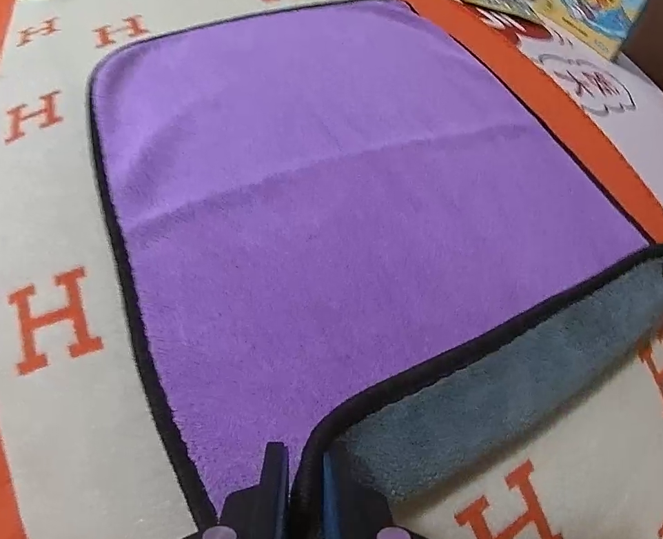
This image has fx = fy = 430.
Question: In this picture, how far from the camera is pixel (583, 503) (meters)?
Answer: 0.152

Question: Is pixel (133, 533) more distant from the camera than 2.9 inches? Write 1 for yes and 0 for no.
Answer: 1

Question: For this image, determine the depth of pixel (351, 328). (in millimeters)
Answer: 176

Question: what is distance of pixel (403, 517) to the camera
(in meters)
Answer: 0.143

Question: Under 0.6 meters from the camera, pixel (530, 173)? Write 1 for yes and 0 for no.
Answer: 1

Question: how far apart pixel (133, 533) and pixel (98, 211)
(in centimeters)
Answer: 15.8

